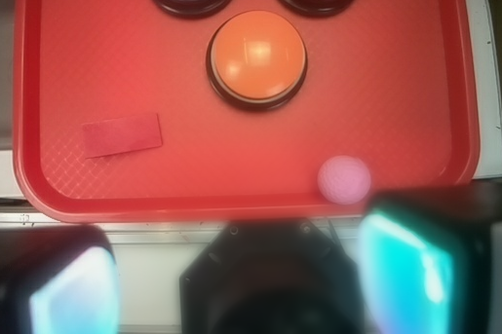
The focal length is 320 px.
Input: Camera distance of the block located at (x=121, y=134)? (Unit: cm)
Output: 29.2
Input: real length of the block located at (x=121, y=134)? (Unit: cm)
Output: 7.2
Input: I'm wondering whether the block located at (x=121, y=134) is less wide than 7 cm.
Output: yes
